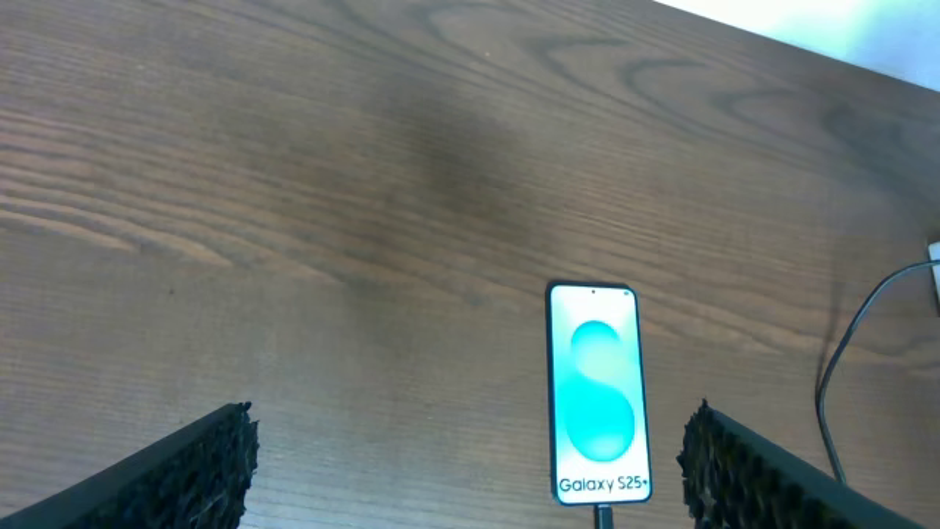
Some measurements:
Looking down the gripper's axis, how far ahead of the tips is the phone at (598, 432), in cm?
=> 18.6 cm
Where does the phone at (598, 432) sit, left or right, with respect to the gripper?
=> right
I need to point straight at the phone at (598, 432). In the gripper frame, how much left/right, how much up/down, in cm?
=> right 9.1 cm / down 19.0 cm
